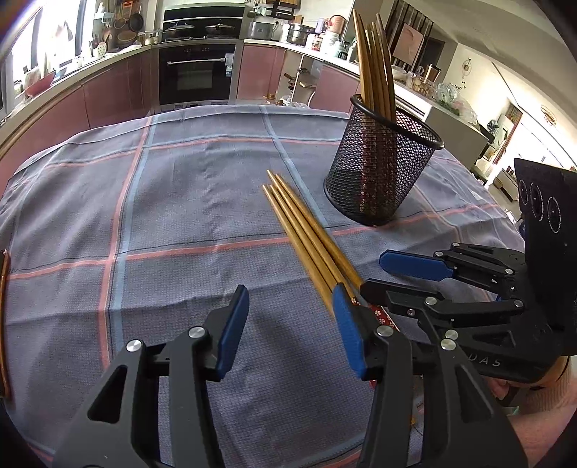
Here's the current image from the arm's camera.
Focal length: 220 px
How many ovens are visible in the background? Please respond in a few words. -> One oven.
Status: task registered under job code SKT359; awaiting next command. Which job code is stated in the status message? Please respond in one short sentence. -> The stated job code is SKT359.
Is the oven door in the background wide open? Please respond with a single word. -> No
Work out how far the grey checked cloth at (x=180, y=215) is from the camera's viewpoint. -> From the viewpoint of this photo, the grey checked cloth at (x=180, y=215) is 15.9 cm away.
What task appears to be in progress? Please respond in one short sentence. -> Pencils appear to be being gathered from the table and placed into the black mesh container.
